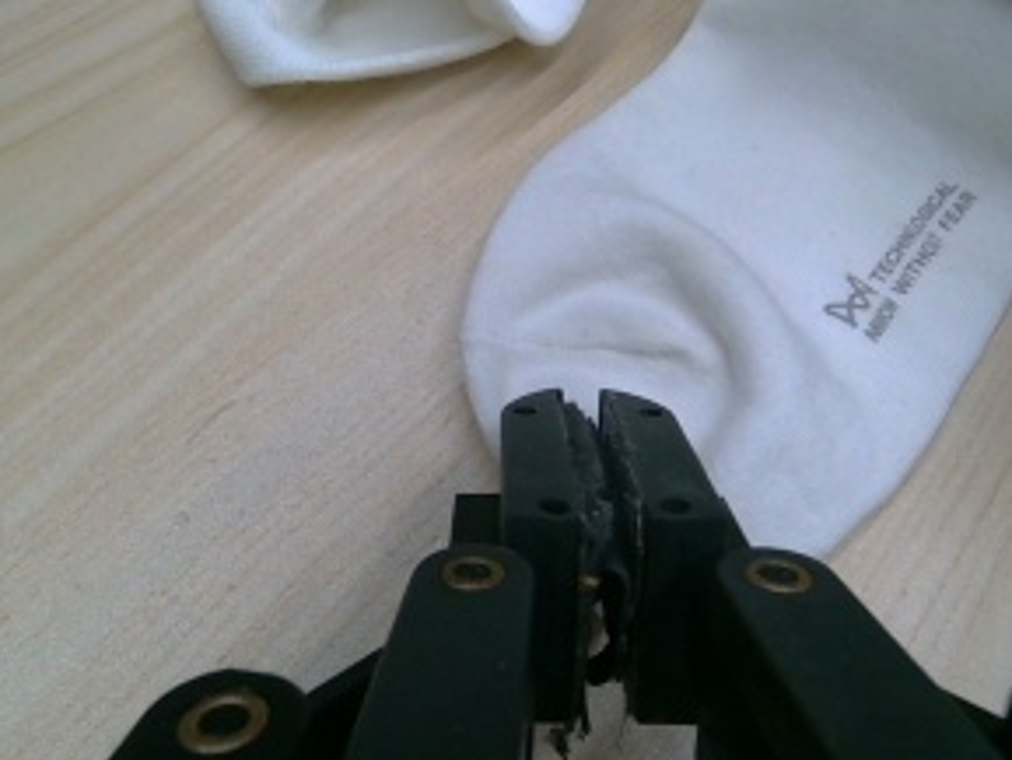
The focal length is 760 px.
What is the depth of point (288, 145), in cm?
14.6
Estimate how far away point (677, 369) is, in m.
0.11
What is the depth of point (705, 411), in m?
0.11
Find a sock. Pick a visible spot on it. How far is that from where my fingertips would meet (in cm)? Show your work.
Where the fingertips would meet: pixel (583, 471), depth ≈ 11.4 cm
Sock: pixel (758, 253), depth ≈ 13.4 cm
Forward = object depth - fingertip depth = 13.4 - 11.4 = 2.0 cm
Right of the fingertips ≈ 3.3 cm
Down from the fingertips ≈ -3.7 cm
Distance = √(forward² + right² + down²) = √(2.0² + 3.3² + (-3.7)²) = 5.3 cm
